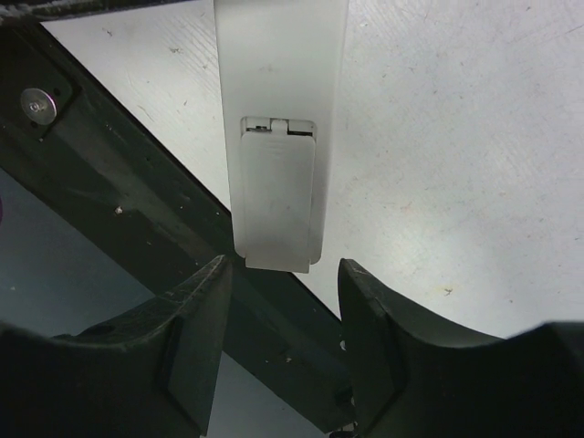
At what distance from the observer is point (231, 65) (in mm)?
116

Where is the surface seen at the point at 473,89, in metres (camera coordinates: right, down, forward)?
(0.134, -0.094, 0.261)

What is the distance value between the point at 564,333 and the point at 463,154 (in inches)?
11.08

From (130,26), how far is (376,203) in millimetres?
239

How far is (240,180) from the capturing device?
142mm

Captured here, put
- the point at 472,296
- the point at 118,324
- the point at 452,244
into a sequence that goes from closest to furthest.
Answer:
the point at 118,324 < the point at 452,244 < the point at 472,296

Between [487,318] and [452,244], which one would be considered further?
[487,318]

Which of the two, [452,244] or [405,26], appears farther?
[452,244]

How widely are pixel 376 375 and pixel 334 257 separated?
26.2 cm

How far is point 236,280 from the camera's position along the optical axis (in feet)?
1.203

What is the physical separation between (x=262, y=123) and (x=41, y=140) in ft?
0.935

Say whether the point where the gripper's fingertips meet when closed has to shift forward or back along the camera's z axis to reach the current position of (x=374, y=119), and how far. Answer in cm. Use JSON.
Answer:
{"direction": "forward", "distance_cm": 13.0}

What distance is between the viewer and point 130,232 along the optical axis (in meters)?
0.353

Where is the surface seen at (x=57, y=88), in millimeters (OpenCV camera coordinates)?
(-188, -105, 288)

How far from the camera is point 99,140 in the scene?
31.2 cm

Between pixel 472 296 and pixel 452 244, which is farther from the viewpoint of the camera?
pixel 472 296

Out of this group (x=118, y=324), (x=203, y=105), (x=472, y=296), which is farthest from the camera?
(x=472, y=296)

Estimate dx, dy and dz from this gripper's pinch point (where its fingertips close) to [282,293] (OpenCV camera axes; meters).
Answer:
(-0.005, 0.059, 0.219)

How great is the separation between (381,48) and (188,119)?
6.31 inches

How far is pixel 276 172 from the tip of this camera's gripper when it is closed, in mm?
38

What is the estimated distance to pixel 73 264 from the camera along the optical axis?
1.248 feet

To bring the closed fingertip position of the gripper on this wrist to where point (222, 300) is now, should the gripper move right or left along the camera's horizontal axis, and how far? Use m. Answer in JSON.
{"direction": "left", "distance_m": 0.021}

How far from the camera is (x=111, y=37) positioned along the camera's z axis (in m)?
0.273

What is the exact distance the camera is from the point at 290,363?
41.4cm

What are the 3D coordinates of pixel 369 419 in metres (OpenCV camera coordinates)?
(0.020, 0.050, 0.088)

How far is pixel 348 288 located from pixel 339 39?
0.079m

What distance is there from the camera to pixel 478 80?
0.258m
